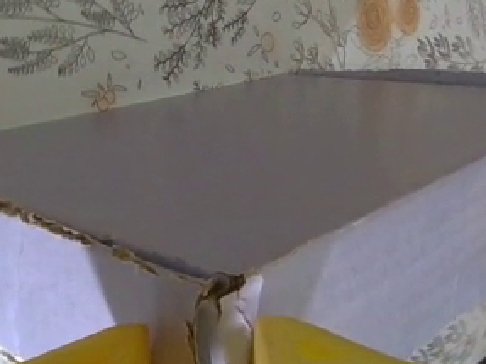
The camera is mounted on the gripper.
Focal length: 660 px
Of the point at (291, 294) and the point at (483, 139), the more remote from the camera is the point at (483, 139).
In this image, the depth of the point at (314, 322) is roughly 0.11 m.
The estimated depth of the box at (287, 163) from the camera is 0.15 m.
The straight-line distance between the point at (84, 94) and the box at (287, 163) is 0.10 m.
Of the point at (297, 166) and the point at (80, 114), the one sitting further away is the point at (80, 114).
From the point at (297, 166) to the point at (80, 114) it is 0.11 m.
